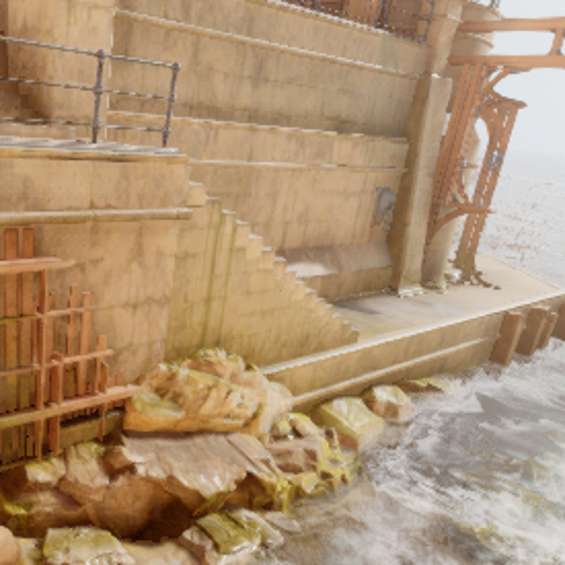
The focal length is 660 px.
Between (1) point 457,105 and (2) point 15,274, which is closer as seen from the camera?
(2) point 15,274

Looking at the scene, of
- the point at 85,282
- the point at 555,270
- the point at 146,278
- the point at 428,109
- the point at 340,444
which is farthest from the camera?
the point at 555,270

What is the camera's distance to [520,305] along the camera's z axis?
1986 cm

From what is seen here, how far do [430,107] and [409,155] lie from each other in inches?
44.7

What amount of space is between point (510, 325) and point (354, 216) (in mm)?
5195

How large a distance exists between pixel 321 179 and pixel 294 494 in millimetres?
8074

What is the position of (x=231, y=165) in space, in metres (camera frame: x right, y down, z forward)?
(-1.08, -2.17, 13.34)

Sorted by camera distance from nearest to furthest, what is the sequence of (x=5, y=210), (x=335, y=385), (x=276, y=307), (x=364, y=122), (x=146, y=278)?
(x=5, y=210)
(x=146, y=278)
(x=276, y=307)
(x=335, y=385)
(x=364, y=122)

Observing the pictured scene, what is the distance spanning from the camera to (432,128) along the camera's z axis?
18.7 metres

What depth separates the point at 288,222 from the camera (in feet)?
50.8

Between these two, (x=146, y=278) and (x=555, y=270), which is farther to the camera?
(x=555, y=270)

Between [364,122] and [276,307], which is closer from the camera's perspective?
[276,307]

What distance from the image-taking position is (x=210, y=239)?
9.66 meters

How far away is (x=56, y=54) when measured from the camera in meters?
9.45

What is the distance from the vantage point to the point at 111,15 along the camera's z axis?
10.1 m

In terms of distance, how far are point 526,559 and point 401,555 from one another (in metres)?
2.04

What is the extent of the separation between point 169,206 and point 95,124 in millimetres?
1553

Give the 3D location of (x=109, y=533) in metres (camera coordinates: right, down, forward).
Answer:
(-2.16, 3.18, 7.77)

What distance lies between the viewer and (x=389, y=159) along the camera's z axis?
711 inches

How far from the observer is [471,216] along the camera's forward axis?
23208 millimetres

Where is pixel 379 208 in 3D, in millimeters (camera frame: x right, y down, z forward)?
(2245, -1709, 18136)

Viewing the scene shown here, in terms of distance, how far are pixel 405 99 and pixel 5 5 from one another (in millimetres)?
10455

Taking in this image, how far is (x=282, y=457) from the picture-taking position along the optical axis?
35.0ft
